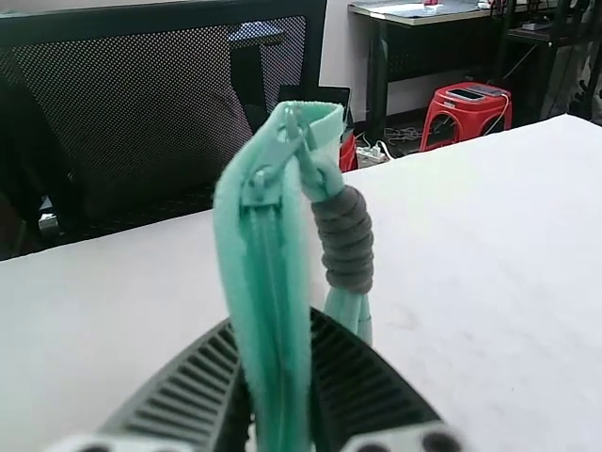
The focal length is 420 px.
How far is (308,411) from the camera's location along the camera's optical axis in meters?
0.10

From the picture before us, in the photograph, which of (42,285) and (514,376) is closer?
(514,376)

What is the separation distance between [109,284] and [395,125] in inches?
89.61

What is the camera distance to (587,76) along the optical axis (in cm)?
186.5

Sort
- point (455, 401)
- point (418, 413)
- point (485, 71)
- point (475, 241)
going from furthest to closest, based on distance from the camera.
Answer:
point (485, 71)
point (475, 241)
point (455, 401)
point (418, 413)

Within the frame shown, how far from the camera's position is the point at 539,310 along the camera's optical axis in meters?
0.32

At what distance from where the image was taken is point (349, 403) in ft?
0.29

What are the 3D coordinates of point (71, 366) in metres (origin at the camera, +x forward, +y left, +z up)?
(0.331, 0.178, -0.106)

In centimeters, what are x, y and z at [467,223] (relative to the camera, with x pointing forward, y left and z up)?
(42.1, -16.4, 0.6)

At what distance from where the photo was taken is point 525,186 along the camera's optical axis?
1.518 ft

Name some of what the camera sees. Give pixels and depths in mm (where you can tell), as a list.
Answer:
- pouch [273, 283]: 96 mm
- black mesh chair [142, 104]
- red stool [466, 108]: 1861 mm

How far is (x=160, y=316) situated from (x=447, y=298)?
0.784ft

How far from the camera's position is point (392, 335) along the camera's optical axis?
1.056 feet

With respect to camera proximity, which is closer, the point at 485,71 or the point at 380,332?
the point at 380,332

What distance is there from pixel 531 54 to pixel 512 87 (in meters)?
0.17

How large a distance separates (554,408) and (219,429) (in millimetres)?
258

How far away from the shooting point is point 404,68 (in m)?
2.25

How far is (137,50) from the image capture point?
590 mm
